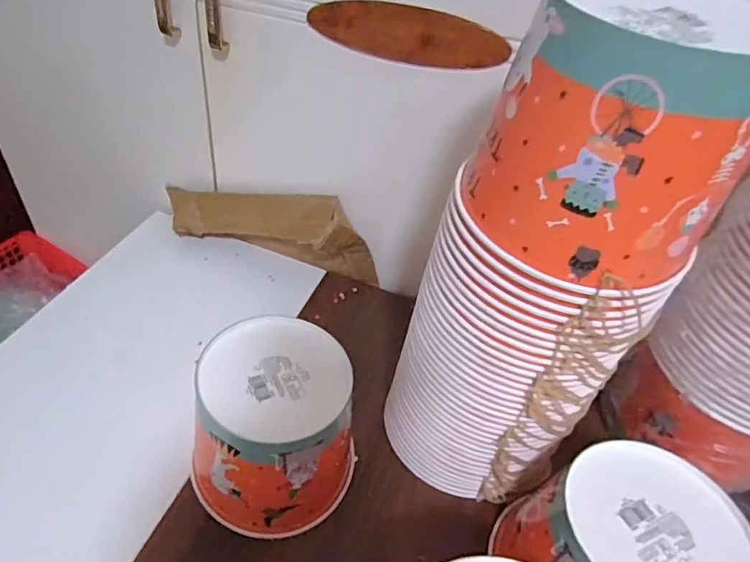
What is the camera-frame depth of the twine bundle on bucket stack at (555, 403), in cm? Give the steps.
Edge pixels: (635, 291), (477, 500)
Actual size across the line of sight ≈ 20.2 cm
Apparent size = √((635 − 477)² + (500 − 291)²) = 262 px
Focal length ≈ 530 px
Distance = focal length × actual size ÷ apparent size = 530 × 20.2 ÷ 262 = 40.9 cm
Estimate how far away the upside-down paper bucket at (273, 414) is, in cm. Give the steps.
Edge pixels: (273, 316), (273, 539)
Actual size across the line of sight ≈ 20.2 cm
Apparent size = 539 − 316 = 223 px
Distance = focal length × actual size ÷ apparent size = 530 × 20.2 ÷ 223 = 48.0 cm
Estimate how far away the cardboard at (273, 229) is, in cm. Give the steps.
Edge pixels: (166, 192), (366, 244)
Actual size across the line of sight ≈ 27.9 cm
Apparent size = √((366 − 166)² + (244 − 192)²) = 207 px
Distance = focal length × actual size ÷ apparent size = 530 × 27.9 ÷ 207 = 71.4 cm
